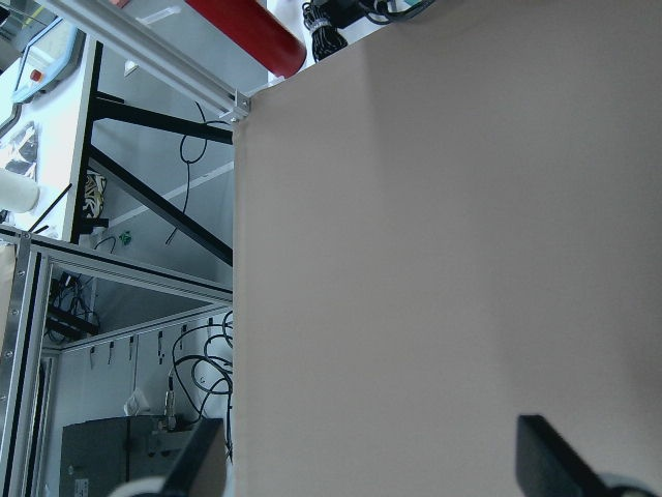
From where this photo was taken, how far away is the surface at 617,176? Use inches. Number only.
15.4

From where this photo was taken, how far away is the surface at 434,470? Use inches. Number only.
16.2

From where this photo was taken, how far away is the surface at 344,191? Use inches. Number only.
21.4

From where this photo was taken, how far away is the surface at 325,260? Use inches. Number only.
21.0

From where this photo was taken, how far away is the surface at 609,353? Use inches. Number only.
14.3

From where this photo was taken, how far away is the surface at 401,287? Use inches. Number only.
18.7

